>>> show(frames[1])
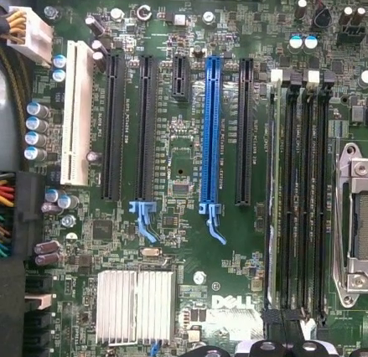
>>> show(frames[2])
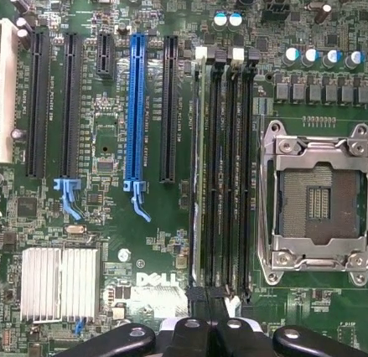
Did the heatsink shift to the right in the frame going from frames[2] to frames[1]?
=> Yes.
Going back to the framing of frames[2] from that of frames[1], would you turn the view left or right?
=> Right.
